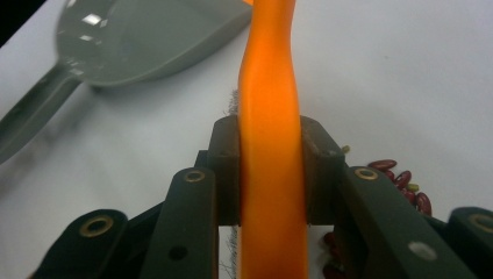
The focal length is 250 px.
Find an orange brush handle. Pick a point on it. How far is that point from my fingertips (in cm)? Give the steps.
Where the fingertips would meet: pixel (266, 154), depth ≈ 11.2 cm
Orange brush handle: pixel (272, 252), depth ≈ 7.2 cm
Ahead = object depth - fingertip depth = 7.2 - 11.2 = -4.0 cm
Right of the fingertips ≈ -0.1 cm
Down from the fingertips ≈ 2.6 cm
Distance = sqrt(ahead^2 + right^2 + down^2) = sqrt((-4.0)^2 + (-0.1)^2 + 2.6^2) = 4.8 cm
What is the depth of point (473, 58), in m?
0.145
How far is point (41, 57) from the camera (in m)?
0.280
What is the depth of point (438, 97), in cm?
14.5
